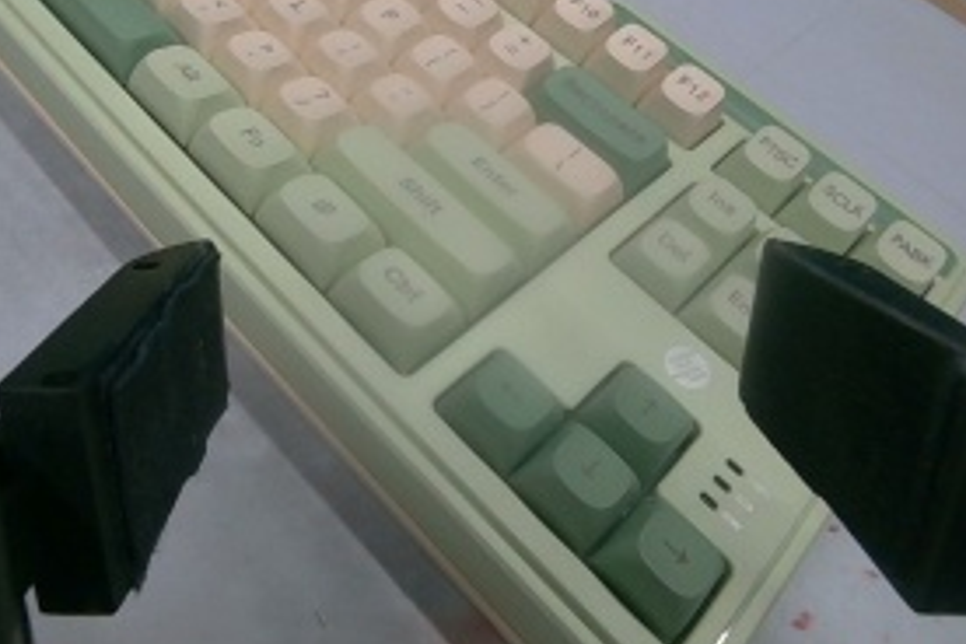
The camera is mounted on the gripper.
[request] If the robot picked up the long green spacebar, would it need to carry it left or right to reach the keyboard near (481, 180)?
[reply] right
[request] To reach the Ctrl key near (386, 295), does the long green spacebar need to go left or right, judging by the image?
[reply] right
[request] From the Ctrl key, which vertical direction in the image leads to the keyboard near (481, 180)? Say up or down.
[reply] up
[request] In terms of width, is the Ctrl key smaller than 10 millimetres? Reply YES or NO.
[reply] NO
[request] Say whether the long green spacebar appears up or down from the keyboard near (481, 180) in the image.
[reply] up
